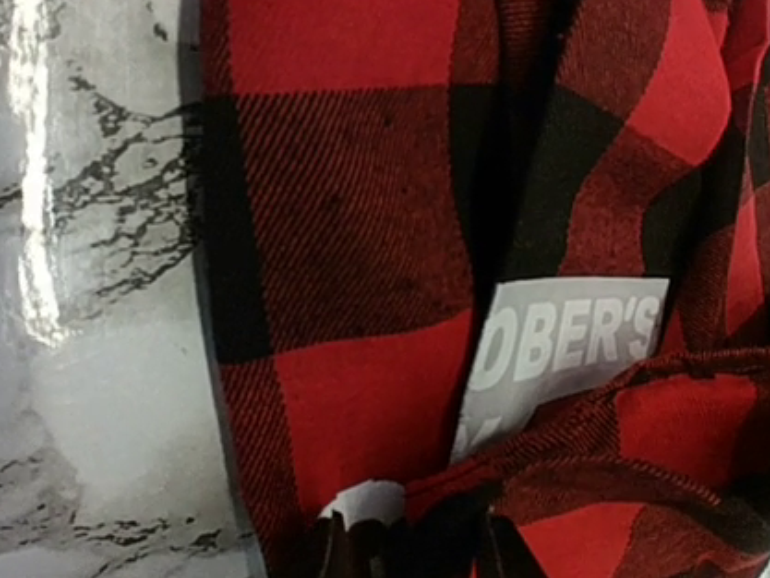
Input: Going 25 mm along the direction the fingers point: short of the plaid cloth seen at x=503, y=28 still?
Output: yes
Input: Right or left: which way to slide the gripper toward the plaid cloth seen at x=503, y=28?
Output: right
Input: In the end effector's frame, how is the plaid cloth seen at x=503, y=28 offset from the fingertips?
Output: right 15 mm, up 74 mm, forward 45 mm
